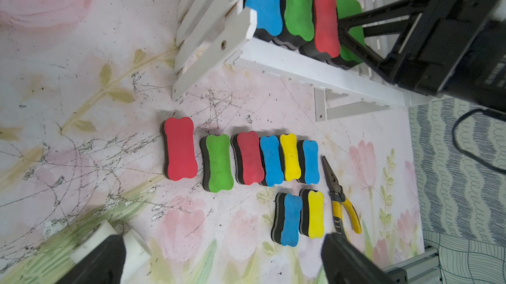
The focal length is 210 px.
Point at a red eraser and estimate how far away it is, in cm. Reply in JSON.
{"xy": [181, 167], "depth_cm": 25.1}
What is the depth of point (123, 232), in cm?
23.2
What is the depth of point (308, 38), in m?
0.19
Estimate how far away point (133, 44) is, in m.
0.26
